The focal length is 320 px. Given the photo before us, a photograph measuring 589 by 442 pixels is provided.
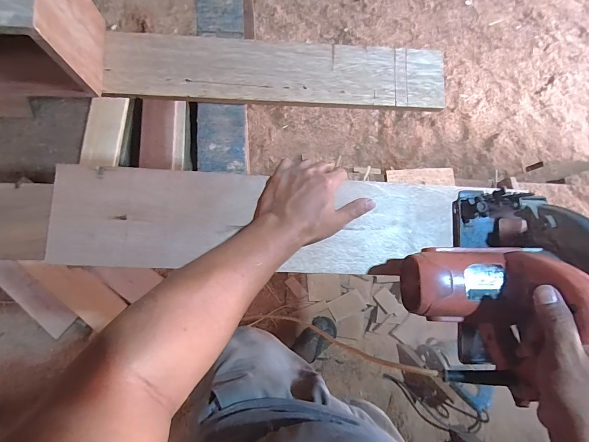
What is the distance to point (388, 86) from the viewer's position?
54.9 centimetres

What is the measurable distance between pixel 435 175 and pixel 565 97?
36.45 inches

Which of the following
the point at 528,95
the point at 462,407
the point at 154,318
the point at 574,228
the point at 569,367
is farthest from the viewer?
the point at 528,95

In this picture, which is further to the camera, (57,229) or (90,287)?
(90,287)

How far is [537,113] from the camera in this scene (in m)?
1.400

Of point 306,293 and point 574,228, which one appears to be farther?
point 306,293

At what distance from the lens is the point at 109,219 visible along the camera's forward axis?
0.422 meters

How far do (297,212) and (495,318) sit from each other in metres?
0.308

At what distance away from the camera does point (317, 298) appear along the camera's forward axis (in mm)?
1218

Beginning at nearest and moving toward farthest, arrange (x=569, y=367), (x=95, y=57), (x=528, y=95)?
(x=569, y=367) → (x=95, y=57) → (x=528, y=95)

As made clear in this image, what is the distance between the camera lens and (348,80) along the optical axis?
1.774 feet

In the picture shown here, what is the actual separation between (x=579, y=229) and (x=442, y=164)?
0.984 meters

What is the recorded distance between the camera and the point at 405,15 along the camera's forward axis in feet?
4.507

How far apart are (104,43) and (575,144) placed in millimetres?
1716

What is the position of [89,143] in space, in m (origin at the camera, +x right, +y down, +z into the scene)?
(-0.635, -0.239, 1.005)

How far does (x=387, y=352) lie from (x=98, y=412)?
47.23 inches

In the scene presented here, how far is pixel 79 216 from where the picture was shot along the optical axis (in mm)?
413

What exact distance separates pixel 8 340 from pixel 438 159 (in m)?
1.672

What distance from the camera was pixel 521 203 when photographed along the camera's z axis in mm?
447

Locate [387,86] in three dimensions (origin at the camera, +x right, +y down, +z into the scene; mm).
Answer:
(154, -221, 548)

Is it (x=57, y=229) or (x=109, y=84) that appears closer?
(x=57, y=229)

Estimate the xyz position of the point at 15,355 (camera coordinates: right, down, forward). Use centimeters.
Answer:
(-93.1, 45.1, 105.0)

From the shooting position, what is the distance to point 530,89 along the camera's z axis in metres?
1.391
